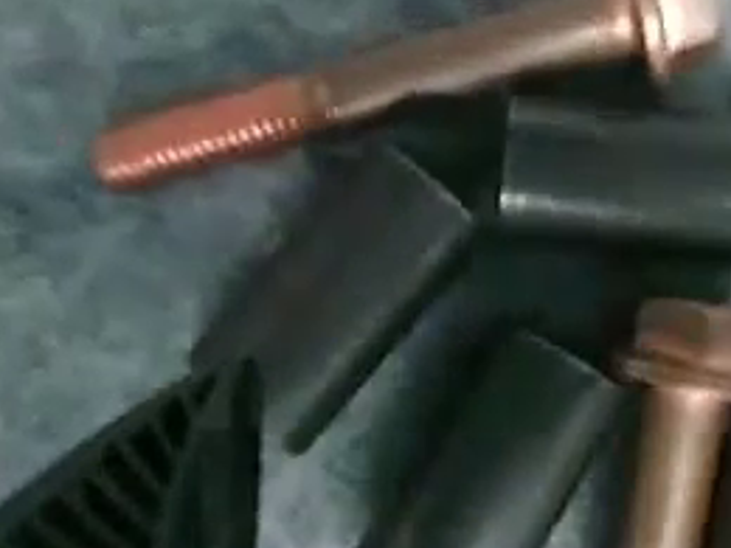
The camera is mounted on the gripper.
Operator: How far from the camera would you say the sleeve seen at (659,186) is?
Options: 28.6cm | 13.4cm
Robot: 13.4cm
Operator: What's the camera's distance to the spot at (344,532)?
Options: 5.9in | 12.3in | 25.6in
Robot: 5.9in
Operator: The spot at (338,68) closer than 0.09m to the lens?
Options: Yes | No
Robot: No
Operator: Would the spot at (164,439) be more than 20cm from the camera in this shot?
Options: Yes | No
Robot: No
